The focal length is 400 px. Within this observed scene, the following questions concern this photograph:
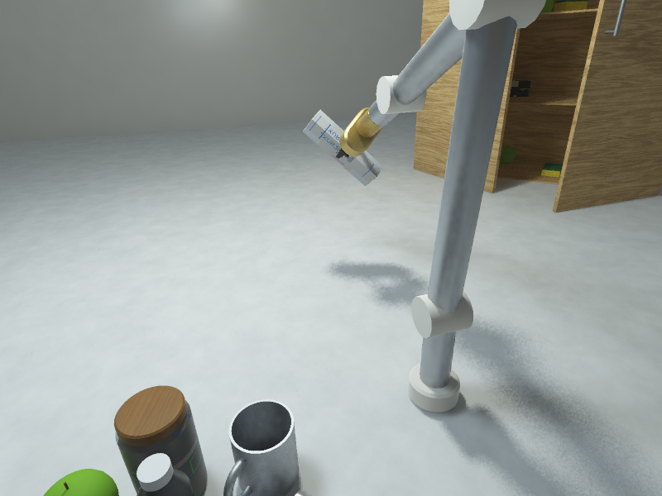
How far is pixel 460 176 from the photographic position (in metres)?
0.428

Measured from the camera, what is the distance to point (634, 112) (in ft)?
3.916

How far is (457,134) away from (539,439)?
427mm

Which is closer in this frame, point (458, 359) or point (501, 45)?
point (501, 45)

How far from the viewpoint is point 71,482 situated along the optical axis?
429 mm

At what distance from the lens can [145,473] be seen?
372 mm

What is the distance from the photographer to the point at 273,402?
0.502 metres

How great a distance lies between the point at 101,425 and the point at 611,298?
38.24 inches

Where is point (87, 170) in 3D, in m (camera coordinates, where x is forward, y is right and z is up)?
(1.971, -1.209, 0.384)

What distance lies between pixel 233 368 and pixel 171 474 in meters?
0.302

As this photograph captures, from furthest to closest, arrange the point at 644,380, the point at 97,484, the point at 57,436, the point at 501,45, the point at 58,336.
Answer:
the point at 58,336
the point at 644,380
the point at 57,436
the point at 97,484
the point at 501,45

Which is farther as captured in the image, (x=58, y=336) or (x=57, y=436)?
(x=58, y=336)

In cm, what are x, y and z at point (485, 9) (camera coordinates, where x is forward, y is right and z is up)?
(33.7, 13.1, 20.3)

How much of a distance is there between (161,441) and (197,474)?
8.5 centimetres

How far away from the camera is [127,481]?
0.505 metres

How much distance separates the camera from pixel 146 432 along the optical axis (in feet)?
1.340

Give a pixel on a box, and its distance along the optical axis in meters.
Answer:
(331, 145), 0.840 meters

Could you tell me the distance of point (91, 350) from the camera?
0.736 metres

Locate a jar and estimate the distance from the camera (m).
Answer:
(160, 431), 0.411 m
